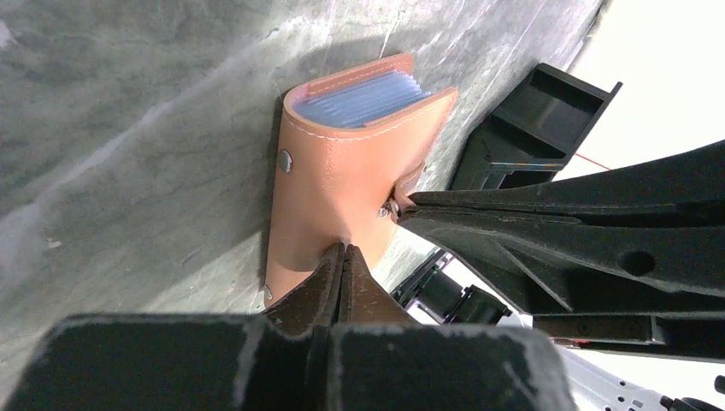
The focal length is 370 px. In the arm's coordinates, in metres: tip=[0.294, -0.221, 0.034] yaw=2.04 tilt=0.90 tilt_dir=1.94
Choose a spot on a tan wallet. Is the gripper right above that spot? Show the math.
Tan wallet: pixel (343, 166)
Where the gripper would land: (297, 215)
Error right in the image ≈ 0.003 m
Error up in the image ≈ 0.048 m
Image right, in the arm's axes = (cos(yaw), sin(yaw)) = (cos(2.04), sin(2.04)) = (-0.452, 0.892)
Image up, in the arm's axes = (-sin(yaw), cos(yaw)) = (-0.892, -0.452)
Move = error right * image right + error up * image up = 0.003 * (-0.452, 0.892) + 0.048 * (-0.892, -0.452) = (-0.044, -0.019) m
New position = tip + move = (0.294, -0.221) + (-0.044, -0.019) = (0.250, -0.240) m
Distance to move = sqrt((-0.044)^2 + (-0.019)^2) = 0.048 m
Lined up (within 0.02 m)? 0.048 >= 0.02, so no
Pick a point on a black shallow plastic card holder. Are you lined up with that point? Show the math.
Black shallow plastic card holder: pixel (524, 141)
Where the gripper would land: (297, 215)
Error right in the image ≈ 0.211 m
Error up in the image ≈ -0.093 m (measured in the arm's xy plane; from this camera angle, the point appears above the landing spot)
Image right, in the arm's axes = (cos(yaw), sin(yaw)) = (cos(2.04), sin(2.04)) = (-0.452, 0.892)
Image up, in the arm's axes = (-sin(yaw), cos(yaw)) = (-0.892, -0.452)
Move = error right * image right + error up * image up = 0.211 * (-0.452, 0.892) + (-0.093) * (-0.892, -0.452) = (-0.012, 0.230) m
New position = tip + move = (0.294, -0.221) + (-0.012, 0.230) = (0.282, 0.009) m
Distance to move = sqrt((-0.012)^2 + 0.230^2) = 0.230 m
Lined up (within 0.02 m)? 0.230 >= 0.02, so no
